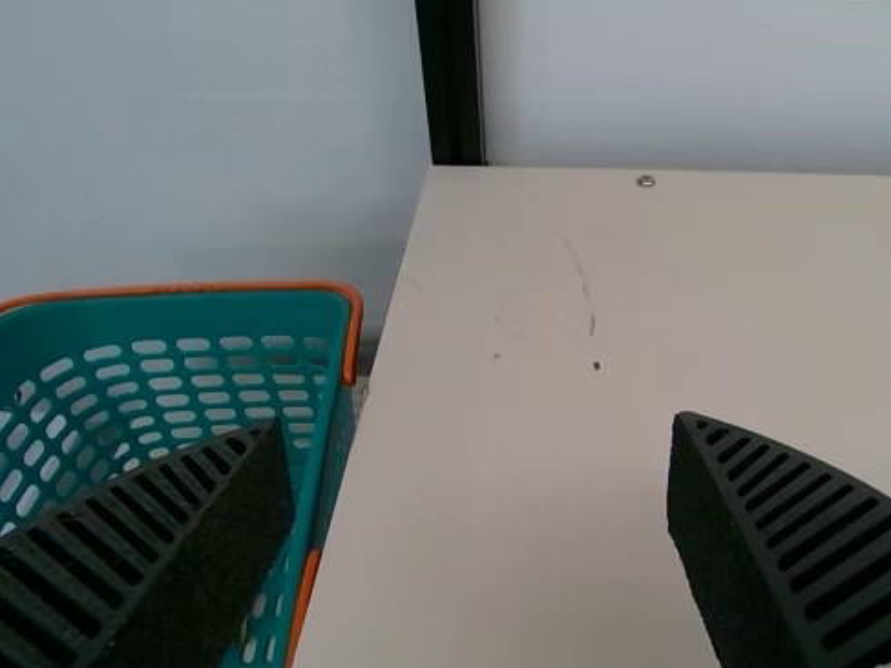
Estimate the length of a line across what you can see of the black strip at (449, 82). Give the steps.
Real span ~ 4.0 cm
Endpoints: (424, 84), (479, 81)
Span in the image = sqrt((479 - 424)**2 + (84 - 81)**2) = 55 px
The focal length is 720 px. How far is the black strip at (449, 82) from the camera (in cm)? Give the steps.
Depth = focal length * real span / span in the image = 720 * 4.0 / 55 = 52.4 cm
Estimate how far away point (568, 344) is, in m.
0.419
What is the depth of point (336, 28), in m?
0.529
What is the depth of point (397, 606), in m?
0.310
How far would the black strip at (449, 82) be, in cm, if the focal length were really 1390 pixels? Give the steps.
Depth = focal length * real span / span in the image = 1390 * 4.0 / 55 = 101.1 cm
